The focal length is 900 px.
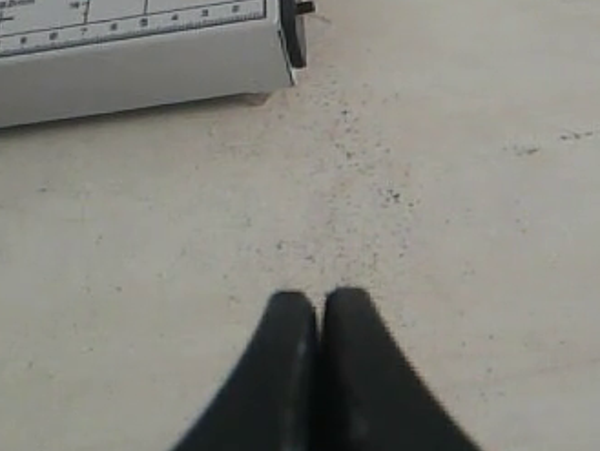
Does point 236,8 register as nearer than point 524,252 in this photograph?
No

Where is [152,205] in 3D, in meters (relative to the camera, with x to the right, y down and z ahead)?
(-0.047, -0.007, 0.288)

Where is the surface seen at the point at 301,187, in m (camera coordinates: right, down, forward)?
(0.001, -0.012, 0.282)

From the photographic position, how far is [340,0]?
1.061 feet

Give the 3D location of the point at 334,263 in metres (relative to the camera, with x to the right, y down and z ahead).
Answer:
(0.010, 0.011, 0.265)

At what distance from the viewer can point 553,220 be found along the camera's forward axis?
0.852ft

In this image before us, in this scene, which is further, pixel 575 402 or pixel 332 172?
pixel 332 172

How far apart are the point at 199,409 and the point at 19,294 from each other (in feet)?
0.234

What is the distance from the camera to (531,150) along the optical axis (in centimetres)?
27.4

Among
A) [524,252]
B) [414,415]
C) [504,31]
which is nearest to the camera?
[414,415]

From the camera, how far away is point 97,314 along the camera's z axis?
0.888 ft

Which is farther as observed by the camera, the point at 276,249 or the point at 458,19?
the point at 458,19

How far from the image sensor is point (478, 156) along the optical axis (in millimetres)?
276

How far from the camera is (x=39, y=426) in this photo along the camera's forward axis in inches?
10.06

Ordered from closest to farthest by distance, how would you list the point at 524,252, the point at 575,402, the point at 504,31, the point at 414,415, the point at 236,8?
1. the point at 414,415
2. the point at 575,402
3. the point at 524,252
4. the point at 236,8
5. the point at 504,31

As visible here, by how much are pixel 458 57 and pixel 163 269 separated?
0.120 metres

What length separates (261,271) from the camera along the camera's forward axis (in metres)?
0.269

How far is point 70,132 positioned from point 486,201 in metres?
0.144

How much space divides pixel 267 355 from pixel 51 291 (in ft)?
0.633

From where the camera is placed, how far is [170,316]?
0.873 ft

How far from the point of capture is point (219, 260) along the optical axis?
27.3 centimetres

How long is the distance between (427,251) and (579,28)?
3.91 inches

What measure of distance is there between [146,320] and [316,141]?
0.077m
